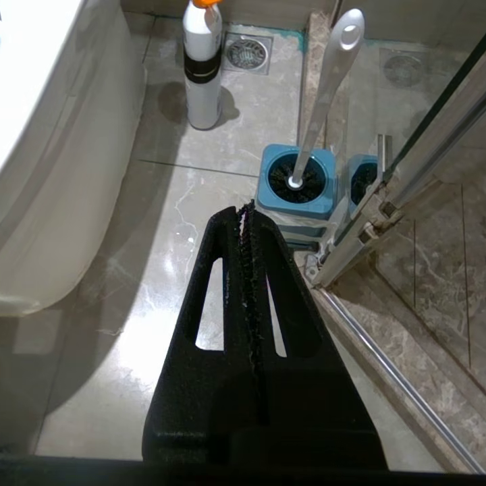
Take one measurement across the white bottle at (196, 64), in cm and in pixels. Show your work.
Physical size ≈ 5.6 cm
Opposite edges: (184, 64), (220, 64)
Size in pixels = 220 − 184 = 36 px
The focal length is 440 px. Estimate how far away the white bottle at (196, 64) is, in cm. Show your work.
Distance from the camera = focal length × physical size ÷ size in pixels = 440 × 5.6 ÷ 36 = 68.4 cm
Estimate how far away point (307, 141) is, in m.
0.495
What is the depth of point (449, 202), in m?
0.718
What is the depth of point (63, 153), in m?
0.481
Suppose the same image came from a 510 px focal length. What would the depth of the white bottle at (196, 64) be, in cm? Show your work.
Distance from the camera = focal length × physical size ÷ size in pixels = 510 × 5.6 ÷ 36 = 79.3 cm
